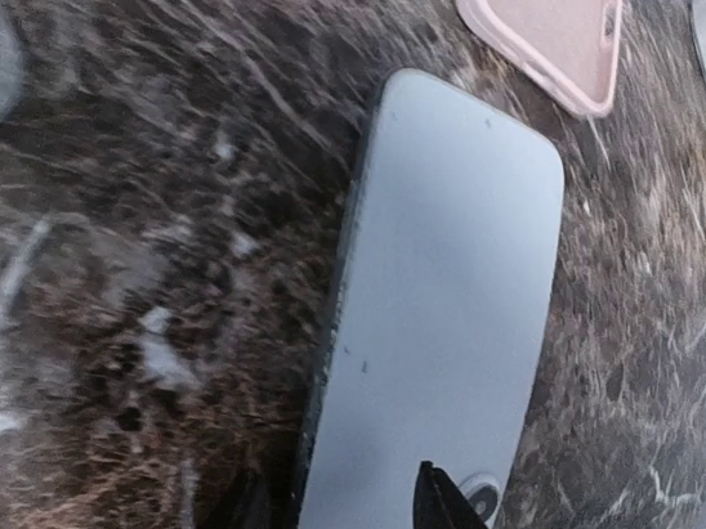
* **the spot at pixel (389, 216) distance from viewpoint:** 102 millimetres
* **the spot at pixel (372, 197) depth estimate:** 100 millimetres
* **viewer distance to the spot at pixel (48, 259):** 74 millimetres
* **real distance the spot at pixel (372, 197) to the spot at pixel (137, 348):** 62 millimetres
